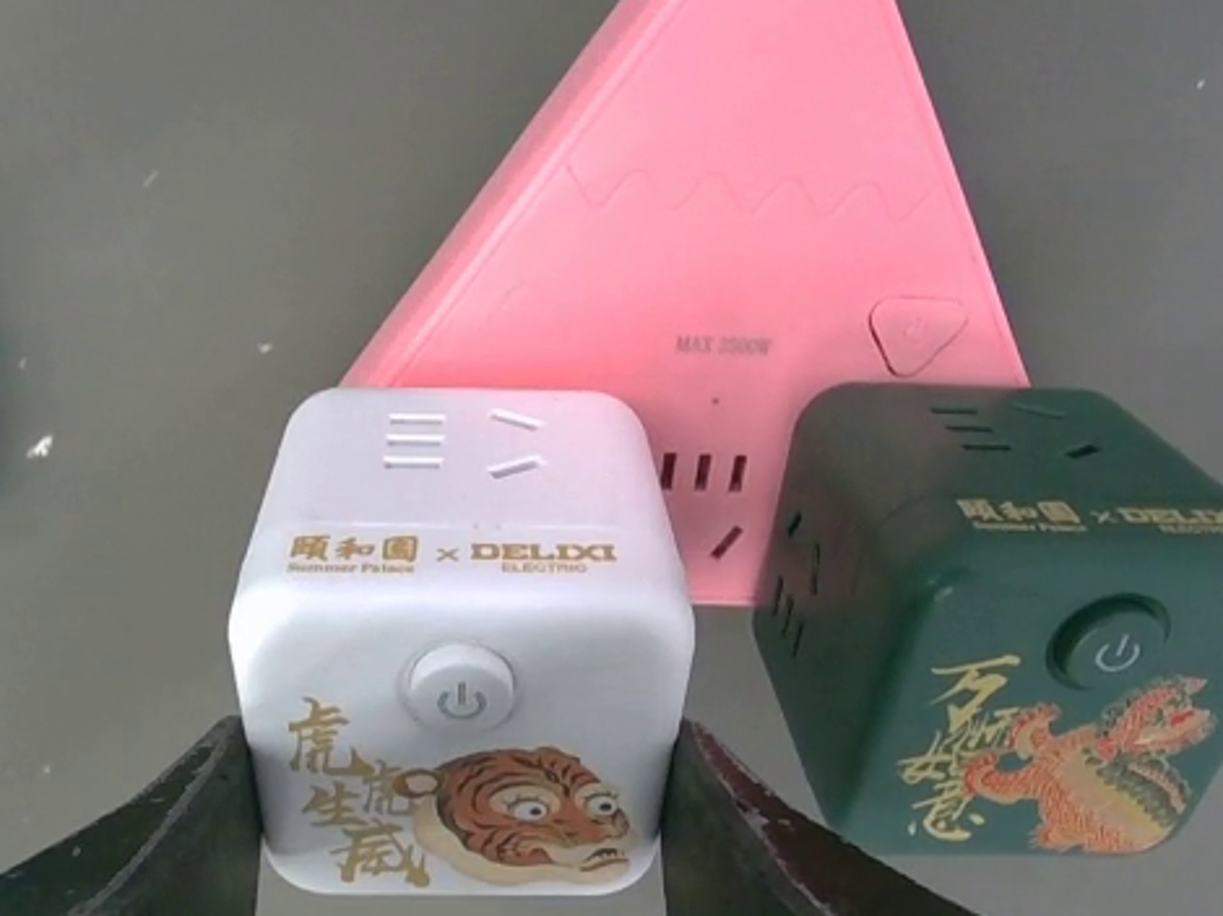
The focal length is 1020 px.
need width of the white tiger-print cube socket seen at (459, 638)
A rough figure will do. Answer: Probably around 55 millimeters.
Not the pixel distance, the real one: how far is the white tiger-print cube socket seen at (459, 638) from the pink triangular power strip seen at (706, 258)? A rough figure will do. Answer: About 78 millimeters.
